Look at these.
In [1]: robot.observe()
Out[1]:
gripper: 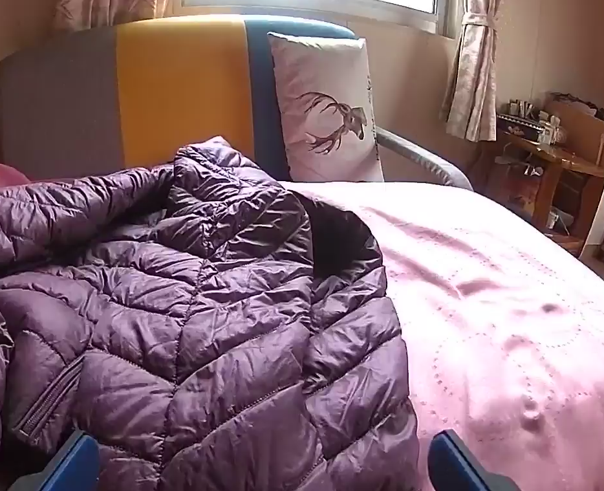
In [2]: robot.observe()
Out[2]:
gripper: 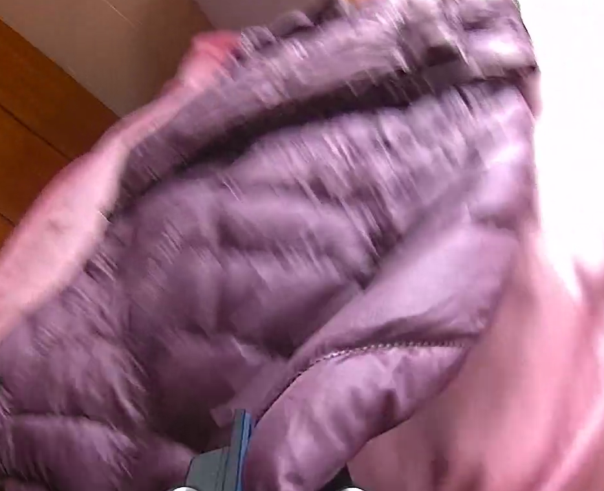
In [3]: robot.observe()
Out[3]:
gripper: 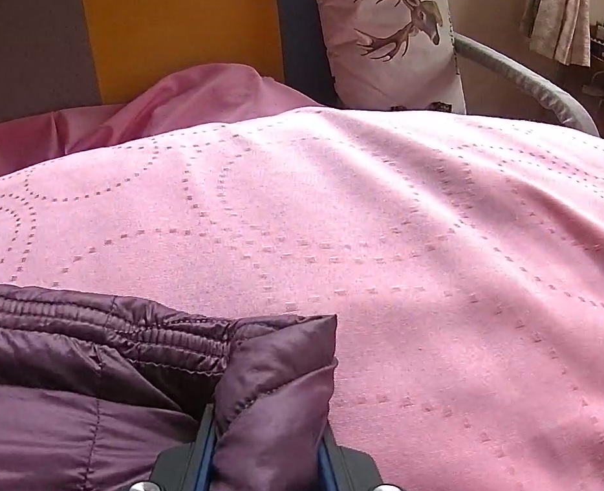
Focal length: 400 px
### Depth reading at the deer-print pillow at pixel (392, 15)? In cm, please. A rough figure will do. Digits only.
68

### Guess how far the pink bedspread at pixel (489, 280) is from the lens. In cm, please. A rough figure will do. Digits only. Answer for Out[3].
17

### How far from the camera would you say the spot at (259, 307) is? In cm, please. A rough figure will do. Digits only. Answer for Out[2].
19

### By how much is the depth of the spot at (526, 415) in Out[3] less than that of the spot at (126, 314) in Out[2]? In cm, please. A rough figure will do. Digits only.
13

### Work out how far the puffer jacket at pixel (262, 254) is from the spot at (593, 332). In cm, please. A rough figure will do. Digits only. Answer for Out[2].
16

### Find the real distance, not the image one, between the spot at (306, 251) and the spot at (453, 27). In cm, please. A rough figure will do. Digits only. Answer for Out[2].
20

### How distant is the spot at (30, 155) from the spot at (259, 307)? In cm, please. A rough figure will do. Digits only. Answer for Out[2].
155

